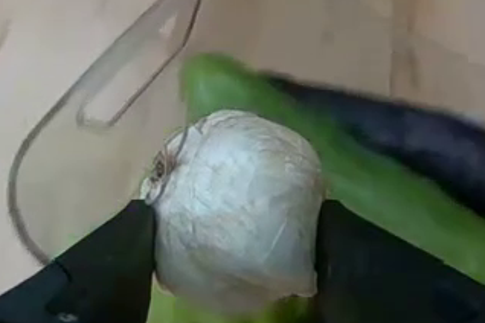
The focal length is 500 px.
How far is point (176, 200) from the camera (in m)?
0.098
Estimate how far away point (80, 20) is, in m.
0.303
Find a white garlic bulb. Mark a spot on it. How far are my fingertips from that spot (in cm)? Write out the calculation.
Where the fingertips would meet: at (237, 224), depth ≈ 11.0 cm
White garlic bulb: at (237, 209), depth ≈ 9.1 cm
Ahead = object depth − fingertip depth = 9.1 − 11.0 = -1.9 cm
Right of the fingertips ≈ -0.2 cm
Down from the fingertips ≈ -0.6 cm
Total distance = √(ahead² + right² + down²) = √((-1.9)² + (-0.2)² + (-0.6)²) = 2.0 cm
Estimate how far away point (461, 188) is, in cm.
20.0
